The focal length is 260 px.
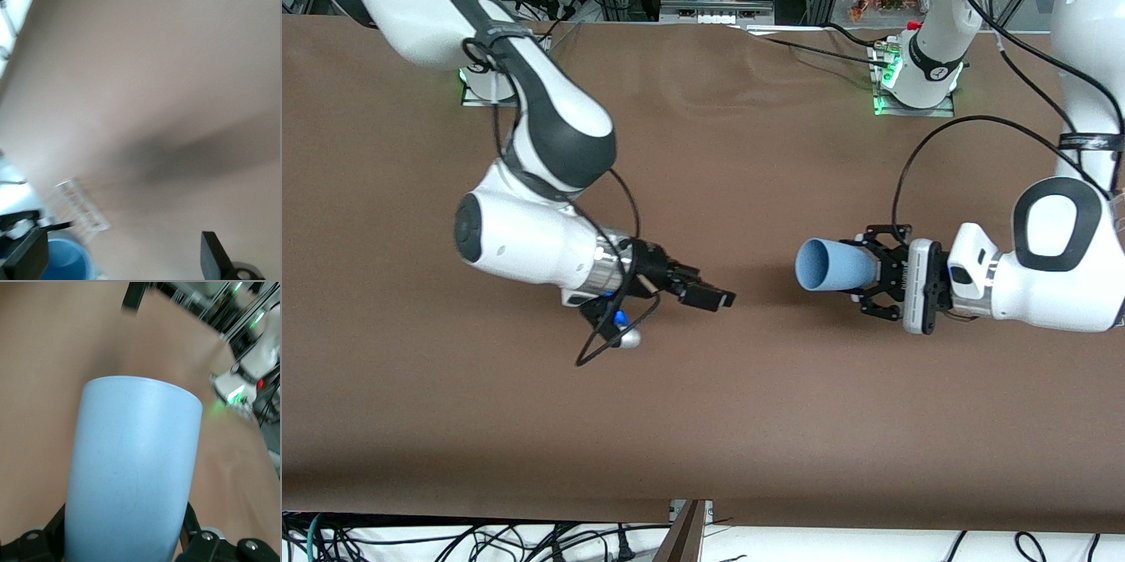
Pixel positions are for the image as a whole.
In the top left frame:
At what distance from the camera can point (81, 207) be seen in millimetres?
1016

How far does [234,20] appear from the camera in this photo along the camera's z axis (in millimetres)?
357

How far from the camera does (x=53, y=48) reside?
0.612 m

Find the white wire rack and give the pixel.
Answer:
[81, 205]

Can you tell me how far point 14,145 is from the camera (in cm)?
109.3

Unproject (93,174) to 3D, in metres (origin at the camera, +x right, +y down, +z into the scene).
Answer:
(-0.144, 0.107, 0.821)

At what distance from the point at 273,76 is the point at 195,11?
0.487 feet

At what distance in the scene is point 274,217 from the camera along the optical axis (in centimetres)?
49.5

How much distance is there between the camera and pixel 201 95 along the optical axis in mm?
450

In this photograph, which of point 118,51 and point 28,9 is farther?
point 28,9

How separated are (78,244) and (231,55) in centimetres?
35.5

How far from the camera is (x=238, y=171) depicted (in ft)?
1.607

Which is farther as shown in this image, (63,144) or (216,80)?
(63,144)

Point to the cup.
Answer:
(66, 268)

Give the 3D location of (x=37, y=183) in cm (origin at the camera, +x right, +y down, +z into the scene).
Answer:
(-46.0, 19.5, 117.2)

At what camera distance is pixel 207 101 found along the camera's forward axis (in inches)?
17.73

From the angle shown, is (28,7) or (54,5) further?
(28,7)

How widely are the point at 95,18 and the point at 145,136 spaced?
0.860ft

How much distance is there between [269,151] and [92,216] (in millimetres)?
742
